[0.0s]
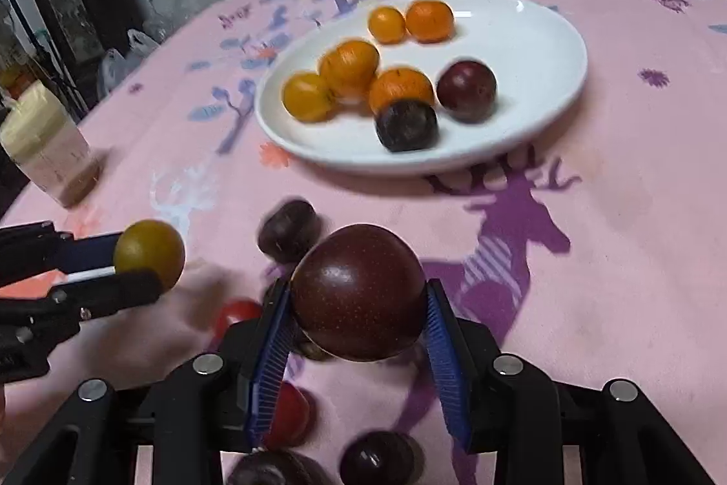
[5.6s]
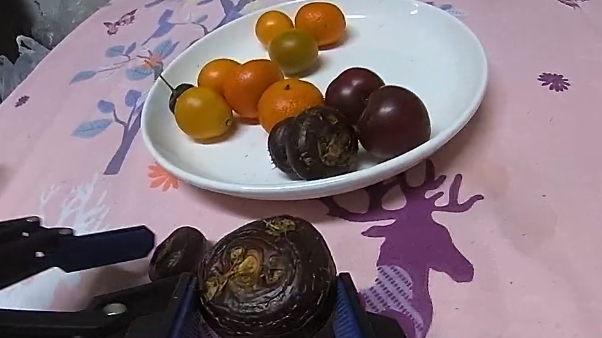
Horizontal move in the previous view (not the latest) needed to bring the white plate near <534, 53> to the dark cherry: left.
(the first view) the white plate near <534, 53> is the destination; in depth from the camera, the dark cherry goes farther
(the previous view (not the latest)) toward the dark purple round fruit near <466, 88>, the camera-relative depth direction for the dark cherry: farther
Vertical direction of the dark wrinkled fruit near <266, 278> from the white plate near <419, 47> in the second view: down
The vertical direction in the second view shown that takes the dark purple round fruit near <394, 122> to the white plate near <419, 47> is up.
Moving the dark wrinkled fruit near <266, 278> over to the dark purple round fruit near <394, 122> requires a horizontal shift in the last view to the right.
